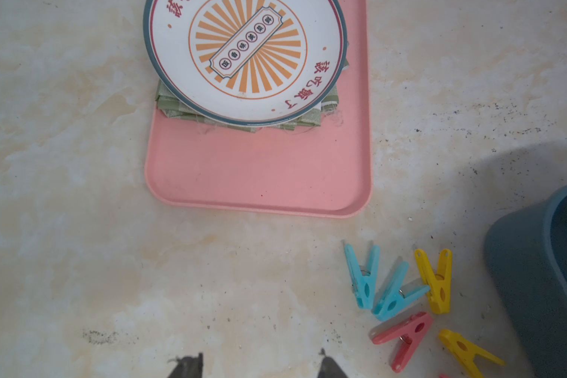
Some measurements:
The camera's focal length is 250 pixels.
To be in line with the yellow pin at (462,347), the fingertips should slide 18.6 cm to the right.
The alignment correction needed for the pink tray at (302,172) in the gripper's own frame is 5.3 cm to the right and 1.4 cm up.
To aim the arm at the printed round plate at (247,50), jog it 0.2 cm to the left and 11.7 cm up.
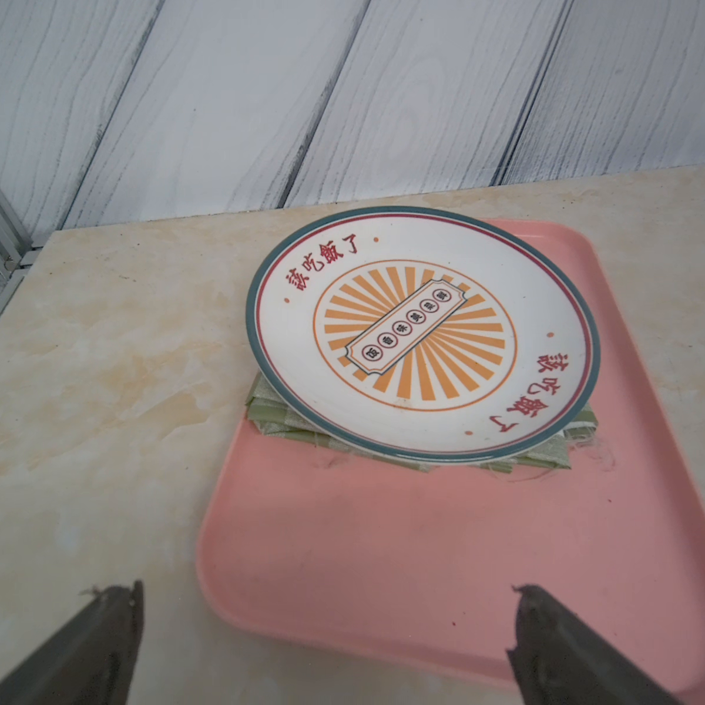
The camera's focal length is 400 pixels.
To be in line with the printed round plate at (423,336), the fingertips should slide 6.9 cm to the right.
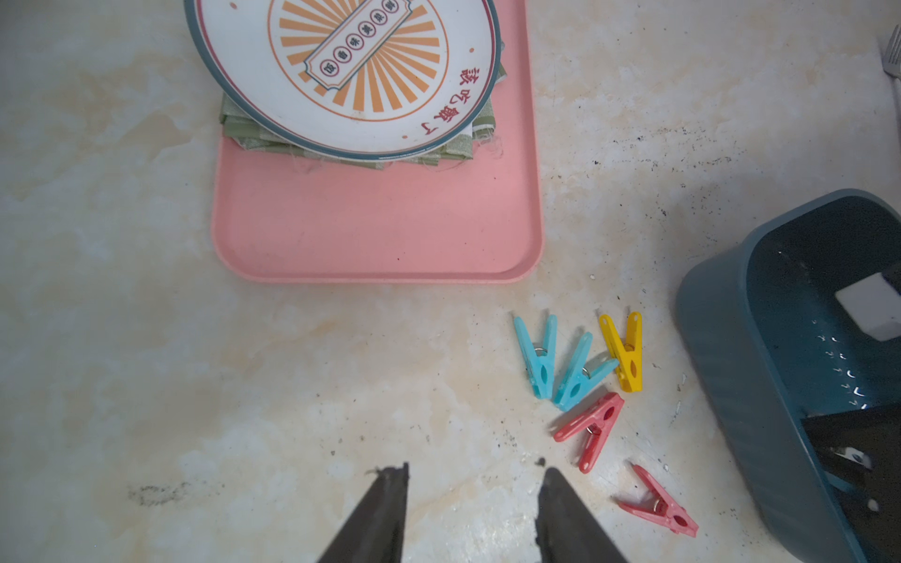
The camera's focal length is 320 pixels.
To be in line with the pink tray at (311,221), the fingertips should slide 10.2 cm to the left.
